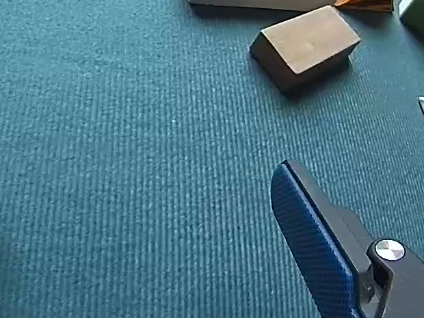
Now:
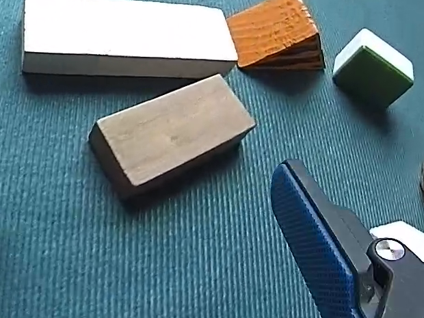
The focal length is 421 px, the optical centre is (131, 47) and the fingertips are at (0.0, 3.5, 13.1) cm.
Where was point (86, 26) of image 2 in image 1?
out of view
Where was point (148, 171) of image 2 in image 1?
[302, 65]
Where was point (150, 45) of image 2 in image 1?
out of view
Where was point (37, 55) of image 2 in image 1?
out of view
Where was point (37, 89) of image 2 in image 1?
[201, 16]
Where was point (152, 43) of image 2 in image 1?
out of view
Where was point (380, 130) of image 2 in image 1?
out of view
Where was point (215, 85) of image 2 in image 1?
[328, 11]
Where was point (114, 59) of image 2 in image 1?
out of view
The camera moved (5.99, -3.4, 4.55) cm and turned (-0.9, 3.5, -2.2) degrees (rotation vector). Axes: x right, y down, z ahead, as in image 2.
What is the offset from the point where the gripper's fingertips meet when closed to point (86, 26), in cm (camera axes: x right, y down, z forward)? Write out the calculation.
In image 1: out of view, so can't triangulate
Depth ≈ 16.5 cm
Right of the camera = (x - centre x) * depth / focal length = (86 - 131) * 16.5 / 421 = -1.8 cm
Down from the camera = (y - centre y) * depth / focal length = (26 - 47) * 16.5 / 421 = -0.8 cm
Offset = (right, down, depth) - fingertips = (-1.8, -0.8, 16.5) - (0.0, 3.5, 13.1) = (-1.8, -4.3, 3.4) cm
Between the fingers? no
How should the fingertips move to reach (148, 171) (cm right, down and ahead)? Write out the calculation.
In image 1: (302, 65)
Lens distortion: too large to triangulate
Depth ≈ 13.7 cm
Right of the camera ≈ 0.6 cm
Down from the camera ≈ 4.2 cm
Offset = (right, down, depth) - fingertips = (0.6, 4.2, 13.7) - (0.0, 3.5, 13.1) = (0.6, 0.7, 0.6) cm
Between the fingers? yes
